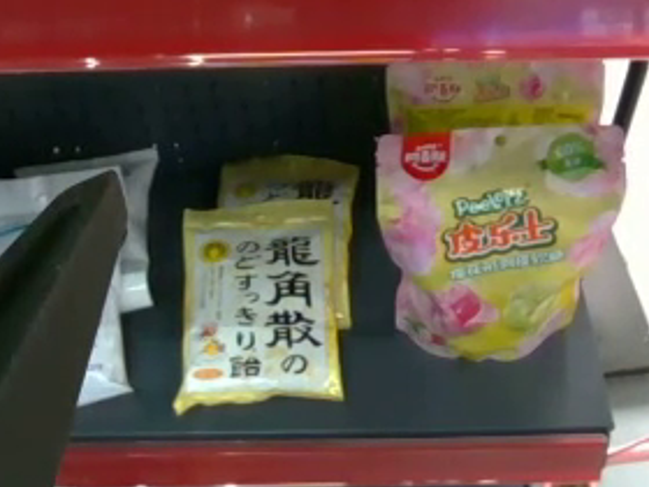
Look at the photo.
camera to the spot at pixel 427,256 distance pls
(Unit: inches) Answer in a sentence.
The depth of the spot at pixel 427,256 is 22.0 in.
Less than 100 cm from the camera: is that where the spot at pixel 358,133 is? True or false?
True
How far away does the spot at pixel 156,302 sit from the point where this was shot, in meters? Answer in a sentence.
The spot at pixel 156,302 sits 0.675 m from the camera.
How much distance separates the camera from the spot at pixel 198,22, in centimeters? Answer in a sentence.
Relative to the camera, the spot at pixel 198,22 sits at a depth of 27.0 cm.
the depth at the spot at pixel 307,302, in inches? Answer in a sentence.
The spot at pixel 307,302 sits 25.6 in from the camera.
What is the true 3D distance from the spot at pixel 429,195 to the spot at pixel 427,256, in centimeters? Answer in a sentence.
The segment joining the spot at pixel 429,195 and the spot at pixel 427,256 has a length of 5.1 cm.
